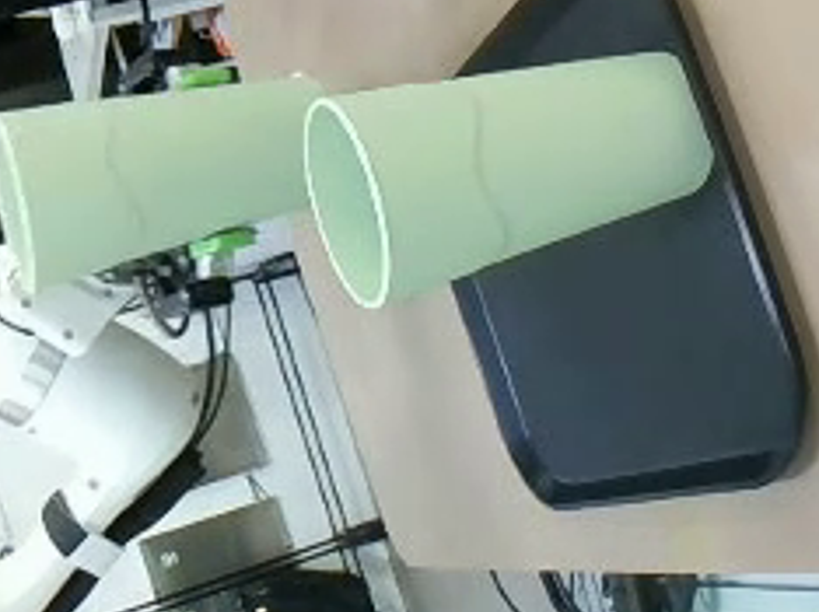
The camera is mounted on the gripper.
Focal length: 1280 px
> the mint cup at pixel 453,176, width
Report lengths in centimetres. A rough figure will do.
Somewhere near 7 cm.
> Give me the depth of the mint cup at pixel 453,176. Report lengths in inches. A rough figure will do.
I'd estimate 19 in.
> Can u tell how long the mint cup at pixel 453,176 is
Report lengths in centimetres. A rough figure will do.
Best guess, 17 cm.
